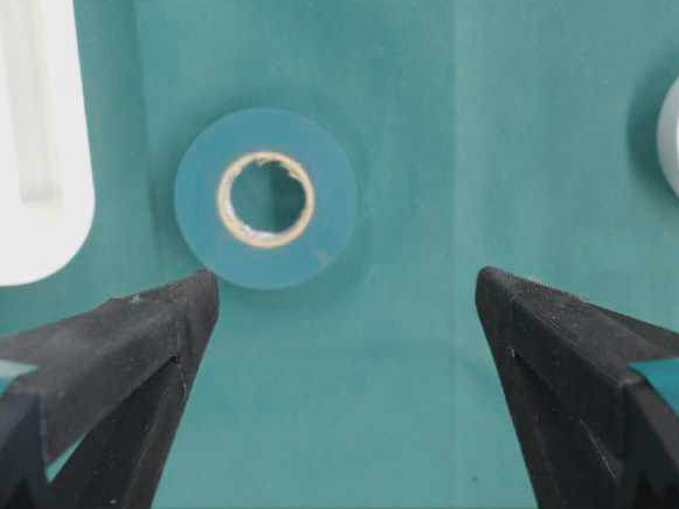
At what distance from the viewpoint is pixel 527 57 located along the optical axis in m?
0.304

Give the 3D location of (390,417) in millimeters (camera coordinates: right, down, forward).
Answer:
(23, 72, 326)

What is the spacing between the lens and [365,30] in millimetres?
300

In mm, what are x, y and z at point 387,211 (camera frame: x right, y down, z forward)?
(20, -18, 312)

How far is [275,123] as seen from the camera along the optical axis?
0.287 metres

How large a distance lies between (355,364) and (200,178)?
104 mm

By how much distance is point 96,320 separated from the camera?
0.125 meters

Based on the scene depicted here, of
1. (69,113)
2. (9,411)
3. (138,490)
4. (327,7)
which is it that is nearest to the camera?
(9,411)

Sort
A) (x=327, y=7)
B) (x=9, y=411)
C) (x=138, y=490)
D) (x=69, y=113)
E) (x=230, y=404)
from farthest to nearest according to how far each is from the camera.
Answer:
(x=230, y=404)
(x=327, y=7)
(x=69, y=113)
(x=138, y=490)
(x=9, y=411)

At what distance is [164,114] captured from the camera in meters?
0.302

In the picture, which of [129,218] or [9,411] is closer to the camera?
[9,411]

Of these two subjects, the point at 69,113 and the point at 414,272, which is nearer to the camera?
the point at 69,113

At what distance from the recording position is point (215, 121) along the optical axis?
287 mm

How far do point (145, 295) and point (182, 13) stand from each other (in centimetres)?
18.8

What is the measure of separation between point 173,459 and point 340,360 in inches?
3.38

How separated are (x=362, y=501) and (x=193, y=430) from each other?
3.22 inches

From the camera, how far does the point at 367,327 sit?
12.56 inches

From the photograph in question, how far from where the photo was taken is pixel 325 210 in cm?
29.3

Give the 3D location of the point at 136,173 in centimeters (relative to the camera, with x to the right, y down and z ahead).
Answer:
(-8.4, -3.3, 30.5)

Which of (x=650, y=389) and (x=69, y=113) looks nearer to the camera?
(x=650, y=389)

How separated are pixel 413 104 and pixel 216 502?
7.60 inches

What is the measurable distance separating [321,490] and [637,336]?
244mm

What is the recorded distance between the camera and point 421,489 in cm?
33.1
